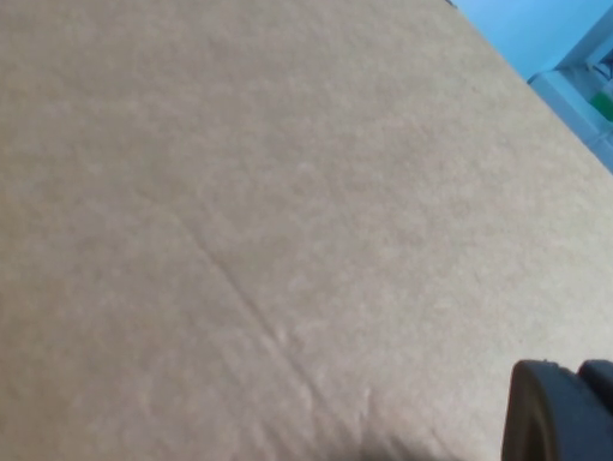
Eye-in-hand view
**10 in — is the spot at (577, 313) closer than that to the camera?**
yes

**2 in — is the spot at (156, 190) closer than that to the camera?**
no

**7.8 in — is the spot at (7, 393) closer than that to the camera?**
yes

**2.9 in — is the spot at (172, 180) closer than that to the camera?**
no

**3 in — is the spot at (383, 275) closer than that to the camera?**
no

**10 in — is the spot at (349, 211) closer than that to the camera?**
yes

